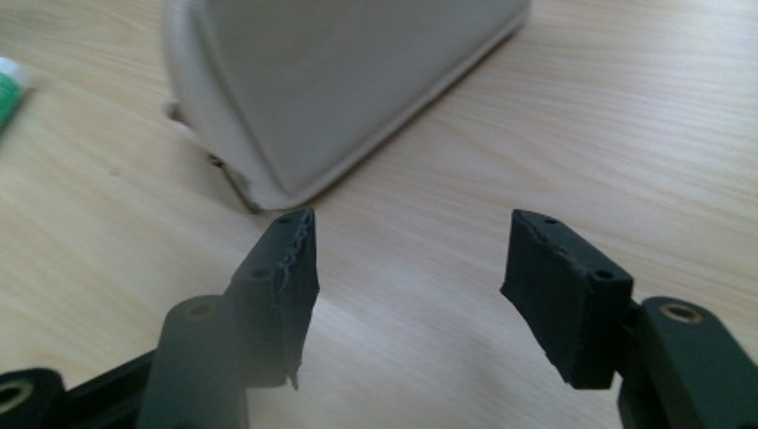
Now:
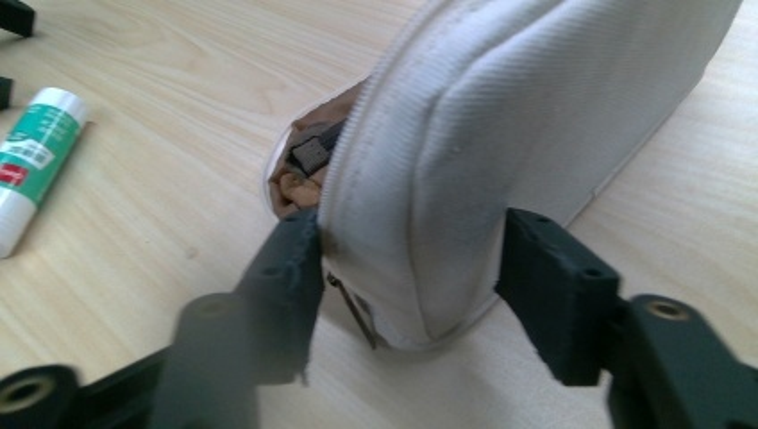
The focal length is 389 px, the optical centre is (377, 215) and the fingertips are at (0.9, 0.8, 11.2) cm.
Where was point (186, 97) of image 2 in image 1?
[118, 63]
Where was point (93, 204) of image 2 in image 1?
[33, 147]
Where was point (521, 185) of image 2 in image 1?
[325, 56]
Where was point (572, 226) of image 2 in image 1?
[416, 121]
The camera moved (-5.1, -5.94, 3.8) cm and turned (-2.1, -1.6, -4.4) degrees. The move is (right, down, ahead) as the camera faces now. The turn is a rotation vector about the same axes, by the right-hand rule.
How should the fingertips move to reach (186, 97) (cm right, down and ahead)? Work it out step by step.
Same point in image 1: (118, 63)
Lens distortion: small
With the camera's turn undone = (118, 63) rotated by (2.1, 1.6, 4.4) degrees = (142, 30)
Shift in y = 30 - 97 = -67 px
Pixels from centre = 30 - 215 = -185 px
Depth = (focal length · move down - pixels from centre · move ahead) / shift = (389 · (-5.94) - (-185) · 3.8) / (-67) = (-2310.66 - (-703)) / (-67) = -1607.66 / (-67) = 24.0 cm
Right of the camera = (x - centre x) · depth / focal length = (186 - 377) · 24.0 / 389 = -11.8 cm
Down from the camera = (y - centre y) · depth / focal length = (97 - 215) · 24.0 / 389 = -7.3 cm
Offset = (right, down, depth) - fingertips = (-11.8, -7.3, 24.0) - (0.9, 0.8, 11.2) = (-12.7, -8.1, 12.8) cm
Would closing now pinch that exact spot? no
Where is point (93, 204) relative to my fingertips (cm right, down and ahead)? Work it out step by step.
Same point in image 1: (33, 147)
Lens distortion: small
With the camera's turn undone = (33, 147) rotated by (2.1, 1.6, 4.4) degrees = (56, 109)
Shift in y = 109 - 204 = -95 px
Pixels from centre = 109 - 215 = -106 px
Depth = (focal length · move down - pixels from centre · move ahead) / shift = (389 · (-5.94) - (-106) · 3.8) / (-95) = (-2310.66 - (-402.8)) / (-95) = -1907.86 / (-95) = 20.1 cm
Right of the camera = (x - centre x) · depth / focal length = (93 - 377) · 20.1 / 389 = -14.7 cm
Down from the camera = (y - centre y) · depth / focal length = (204 - 215) · 20.1 / 389 = -0.6 cm
Offset = (right, down, depth) - fingertips = (-14.7, -0.6, 20.1) - (0.9, 0.8, 11.2) = (-15.6, -1.4, 8.9) cm
Would closing now pinch that exact spot? no
